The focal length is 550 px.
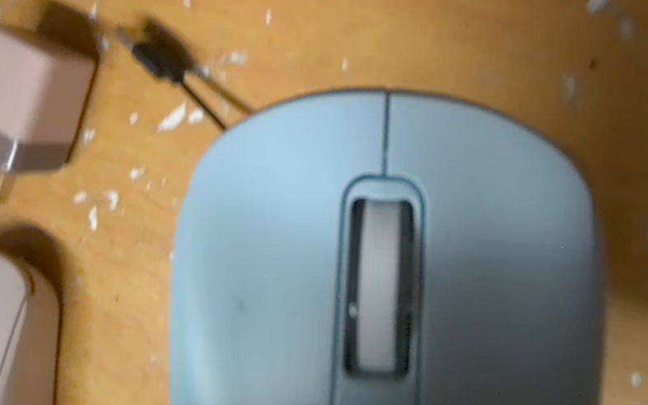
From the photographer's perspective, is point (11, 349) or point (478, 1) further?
point (11, 349)

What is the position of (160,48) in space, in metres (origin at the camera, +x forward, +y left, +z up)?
(0.205, 0.061, 0.055)

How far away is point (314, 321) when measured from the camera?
0.069 metres

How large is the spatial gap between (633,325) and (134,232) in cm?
17.2

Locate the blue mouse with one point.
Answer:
[380,293]

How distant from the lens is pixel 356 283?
0.224ft

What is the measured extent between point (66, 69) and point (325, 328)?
18.0 centimetres

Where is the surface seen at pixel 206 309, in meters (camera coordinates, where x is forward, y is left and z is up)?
(0.072, 0.014, -0.012)

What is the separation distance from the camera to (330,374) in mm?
69

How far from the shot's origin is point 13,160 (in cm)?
20.9

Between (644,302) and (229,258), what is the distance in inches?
5.11

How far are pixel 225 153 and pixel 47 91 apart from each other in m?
0.162

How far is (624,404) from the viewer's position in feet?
0.518

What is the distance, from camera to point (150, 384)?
0.735ft

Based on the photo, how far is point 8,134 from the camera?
20.7 centimetres

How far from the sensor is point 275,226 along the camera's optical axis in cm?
7.1
